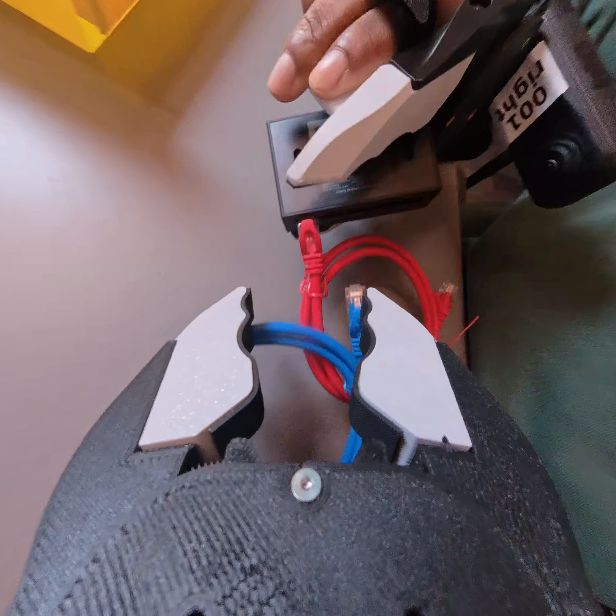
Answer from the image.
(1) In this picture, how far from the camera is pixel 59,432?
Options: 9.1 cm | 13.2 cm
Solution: 13.2 cm
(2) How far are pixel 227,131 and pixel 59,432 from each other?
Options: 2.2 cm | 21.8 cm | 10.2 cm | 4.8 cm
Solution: 21.8 cm
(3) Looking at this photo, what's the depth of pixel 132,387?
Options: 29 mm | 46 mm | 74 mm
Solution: 74 mm
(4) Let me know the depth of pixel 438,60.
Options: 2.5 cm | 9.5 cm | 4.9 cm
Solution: 9.5 cm
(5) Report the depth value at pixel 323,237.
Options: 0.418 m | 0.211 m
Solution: 0.211 m
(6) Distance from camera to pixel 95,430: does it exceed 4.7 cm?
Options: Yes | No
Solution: Yes
